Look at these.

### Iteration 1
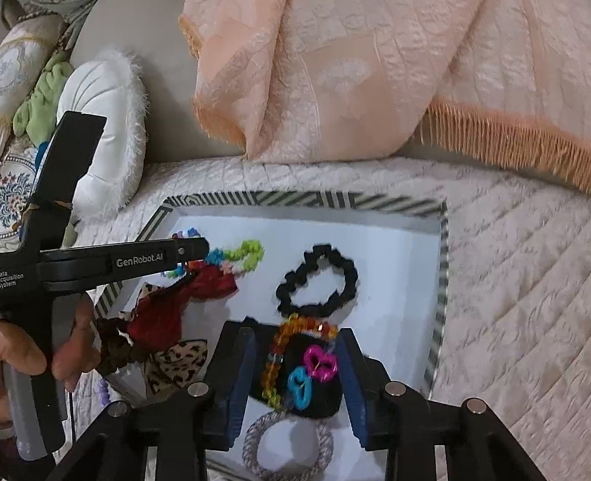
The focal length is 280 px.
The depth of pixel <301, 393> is 13.7 centimetres.

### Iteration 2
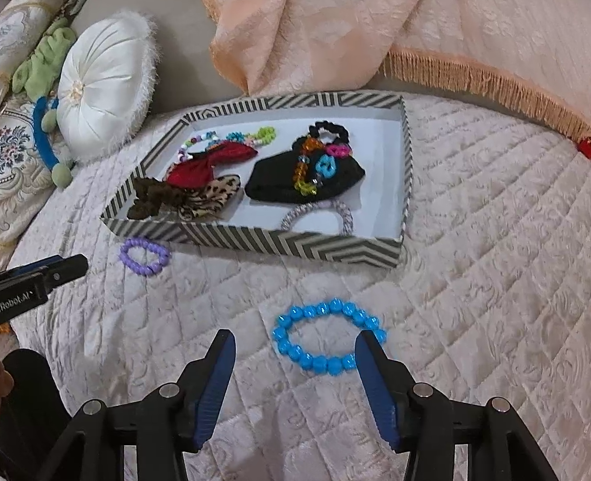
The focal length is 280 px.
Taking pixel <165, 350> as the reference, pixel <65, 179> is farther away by 31.5 centimetres.
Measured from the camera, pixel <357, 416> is 13.6 centimetres away.
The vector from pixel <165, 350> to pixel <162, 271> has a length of 8.4 centimetres.
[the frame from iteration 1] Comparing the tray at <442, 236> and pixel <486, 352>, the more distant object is the tray at <442, 236>.
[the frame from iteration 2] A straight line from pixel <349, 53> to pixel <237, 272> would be 35.3 centimetres long.
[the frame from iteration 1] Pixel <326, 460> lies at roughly 12.9 centimetres from the camera.
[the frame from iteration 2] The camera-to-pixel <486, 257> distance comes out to 18.2 centimetres.
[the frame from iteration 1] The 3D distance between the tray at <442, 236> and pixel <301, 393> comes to 14.7 centimetres.
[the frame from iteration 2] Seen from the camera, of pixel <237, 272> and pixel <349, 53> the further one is pixel <349, 53>.
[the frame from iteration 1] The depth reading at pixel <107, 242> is 42.5 centimetres.
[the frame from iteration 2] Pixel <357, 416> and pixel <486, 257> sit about 15.5 centimetres from each other.
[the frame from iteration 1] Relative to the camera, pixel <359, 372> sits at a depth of 8.5 centimetres.
